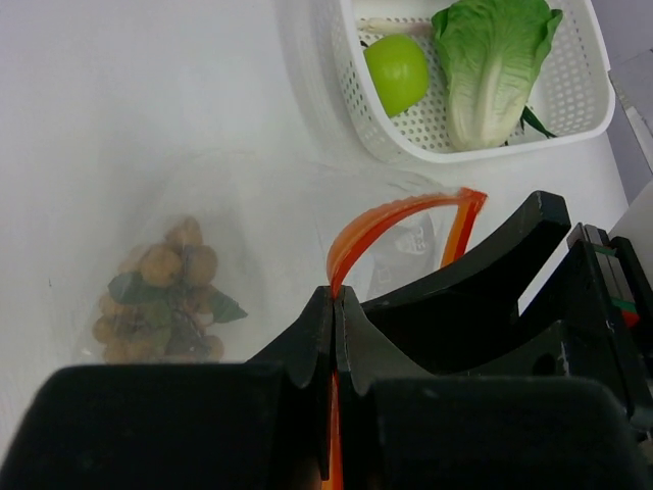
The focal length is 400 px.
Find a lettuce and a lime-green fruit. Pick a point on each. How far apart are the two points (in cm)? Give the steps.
Lettuce: pixel (493, 43), depth ≈ 40.9 cm
Lime-green fruit: pixel (395, 58), depth ≈ 37.8 cm
Offset in the image plane ≈ 11.1 cm
Depth offset = 40.9 - 37.8 = 3.1 cm
Total distance = sqrt(offset in the image plane^2 + depth offset^2) = sqrt(11.1^2 + 3.1^2) = 11.5 cm
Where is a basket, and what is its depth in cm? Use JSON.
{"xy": [572, 96], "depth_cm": 51.8}
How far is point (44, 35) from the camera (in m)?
0.34
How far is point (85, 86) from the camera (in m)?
0.34
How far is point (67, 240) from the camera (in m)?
0.33
